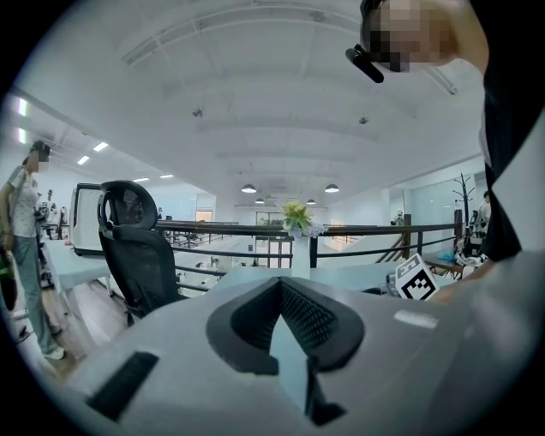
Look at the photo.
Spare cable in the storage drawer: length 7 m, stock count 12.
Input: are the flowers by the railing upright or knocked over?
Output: The flowers are standing upright.
Input: Between point (212, 135) and point (230, 174), how much farther out is the latter (meters)? Format: JSON
Output: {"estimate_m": 2.04}
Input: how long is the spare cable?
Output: 7 m
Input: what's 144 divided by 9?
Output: 16
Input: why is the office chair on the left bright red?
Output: It isn't red, the office chair on the left is black.
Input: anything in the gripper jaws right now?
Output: No, nothing
